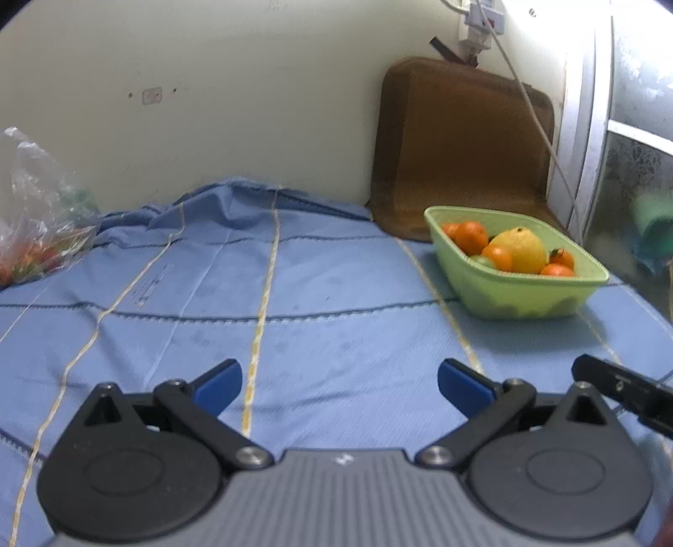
How far apart are the surface at (306, 254) and the brown seat cushion near (458, 147) in real space, point to point (centimeters)? A rough figure will do. Tell me briefly.
Around 33 centimetres, point to point.
What depth would a depth sensor at the camera report for the brown seat cushion near (458, 147) (centimeters)? A rough figure will do. Tell me briefly.
Estimated at 46 centimetres.
How far is the big yellow citrus near (518, 249) from me, looking through this camera (centimeters)? A rough figure will do. Tell me briefly.
Close to 27 centimetres.
How much farther away does the surface at (288, 137) sit than the light green basket near (525, 295) (centimeters)? A rough figure will do. Answer in a sentence.
The surface at (288, 137) is farther by 21 centimetres.
Is it the surface at (324, 350) or the surface at (306, 254) that's farther from the camera? Answer in a sentence.
I think the surface at (306, 254).
closest to cam between the surface at (414, 405) and the surface at (202, 232)? Tell me briefly.
Closer: the surface at (414, 405)
How far is the big yellow citrus near (518, 249) from the surface at (515, 287) (centimeters)? A rough figure will do. Tell me briefly.
About 7 centimetres apart.
